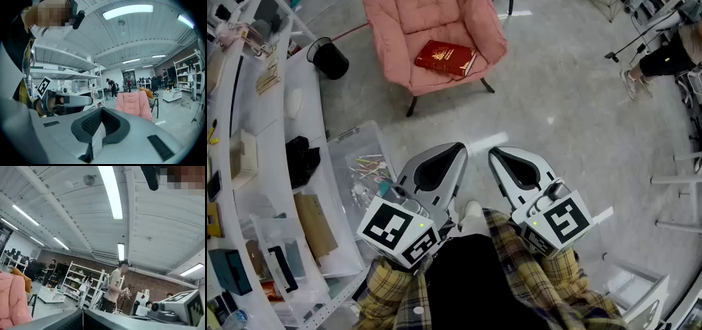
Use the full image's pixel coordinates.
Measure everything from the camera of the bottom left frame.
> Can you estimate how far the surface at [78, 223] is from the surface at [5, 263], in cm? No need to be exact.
Around 490 cm, point to point.
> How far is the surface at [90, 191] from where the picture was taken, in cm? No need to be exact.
Around 188 cm.
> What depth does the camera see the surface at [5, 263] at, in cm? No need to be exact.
Depth: 310 cm.
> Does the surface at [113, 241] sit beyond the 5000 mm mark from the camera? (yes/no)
no
